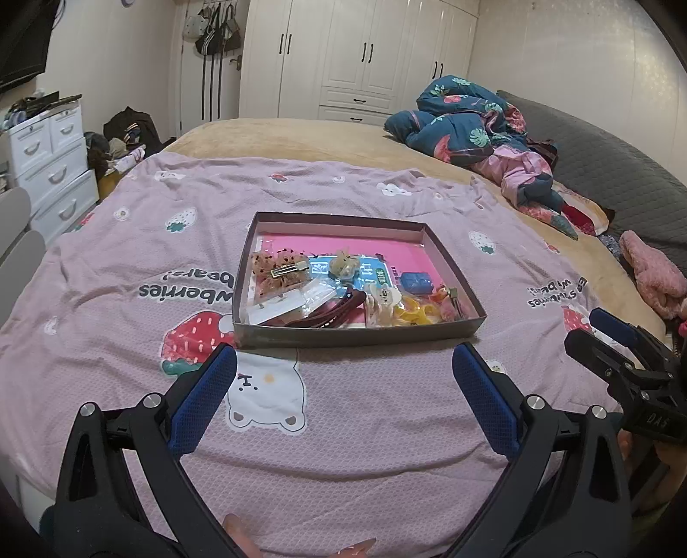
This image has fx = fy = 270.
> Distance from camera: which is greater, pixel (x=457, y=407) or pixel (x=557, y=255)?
It's pixel (x=557, y=255).
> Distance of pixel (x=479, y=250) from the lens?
Roughly 47.6 centimetres.
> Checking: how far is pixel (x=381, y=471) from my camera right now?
18.0 centimetres from the camera.
